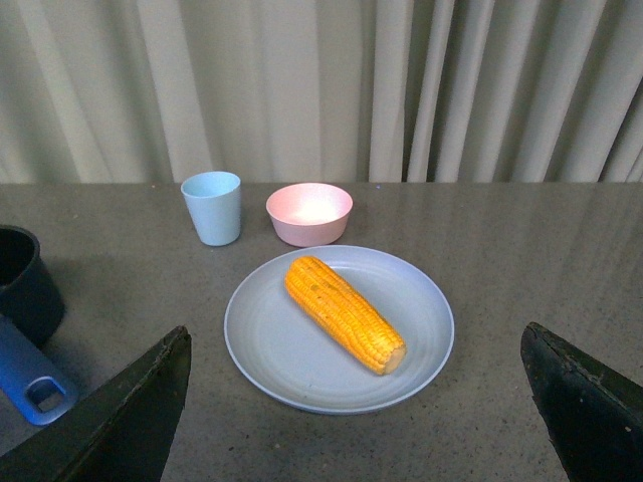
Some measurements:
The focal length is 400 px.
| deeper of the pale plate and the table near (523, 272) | the table |
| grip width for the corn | 5 cm |
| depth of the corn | 37 cm |
